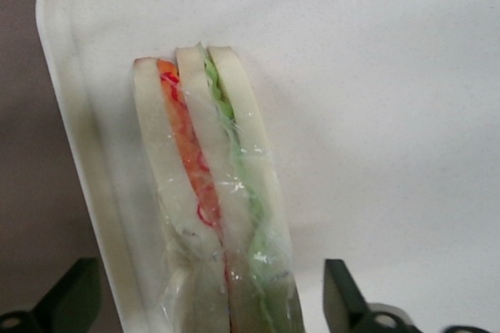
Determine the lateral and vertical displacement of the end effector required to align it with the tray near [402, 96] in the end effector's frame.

92 mm to the right, then 69 mm up

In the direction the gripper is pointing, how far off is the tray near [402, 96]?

44 mm

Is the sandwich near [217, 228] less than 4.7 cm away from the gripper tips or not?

Yes

